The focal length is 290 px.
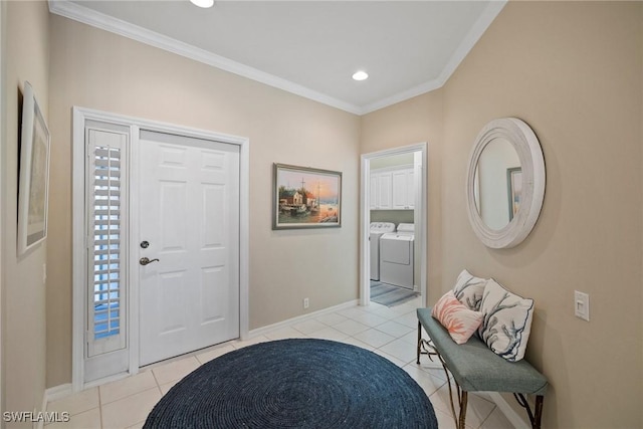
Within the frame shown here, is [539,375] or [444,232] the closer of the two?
[539,375]

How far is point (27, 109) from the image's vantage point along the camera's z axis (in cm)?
120

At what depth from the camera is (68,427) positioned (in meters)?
1.80

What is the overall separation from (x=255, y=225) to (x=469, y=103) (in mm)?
2333

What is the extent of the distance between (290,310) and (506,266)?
7.54 feet

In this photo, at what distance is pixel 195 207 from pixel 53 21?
1625mm

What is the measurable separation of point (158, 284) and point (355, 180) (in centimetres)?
269

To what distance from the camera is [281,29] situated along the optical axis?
7.72 feet

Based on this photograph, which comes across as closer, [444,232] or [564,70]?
[564,70]

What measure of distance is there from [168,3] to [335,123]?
218cm

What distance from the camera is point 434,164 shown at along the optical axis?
3.28 m

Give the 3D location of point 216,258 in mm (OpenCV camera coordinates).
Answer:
(-1040, 438, 2852)

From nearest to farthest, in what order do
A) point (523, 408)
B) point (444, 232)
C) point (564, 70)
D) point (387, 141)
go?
point (564, 70) → point (523, 408) → point (444, 232) → point (387, 141)

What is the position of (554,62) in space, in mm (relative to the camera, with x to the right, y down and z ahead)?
(1244, -812, 1540)

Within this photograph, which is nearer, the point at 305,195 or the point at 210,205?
the point at 210,205

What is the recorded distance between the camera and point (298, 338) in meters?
3.06

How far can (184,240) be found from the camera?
2660 mm

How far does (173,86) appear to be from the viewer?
8.34 feet

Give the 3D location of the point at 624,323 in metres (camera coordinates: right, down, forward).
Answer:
(1.23, 0.44, 1.17)

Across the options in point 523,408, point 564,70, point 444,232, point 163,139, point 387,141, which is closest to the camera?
point 564,70

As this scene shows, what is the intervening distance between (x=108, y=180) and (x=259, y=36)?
1.70 metres

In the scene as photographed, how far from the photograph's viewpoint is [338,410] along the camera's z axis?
1.95m

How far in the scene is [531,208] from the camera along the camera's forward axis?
165 cm
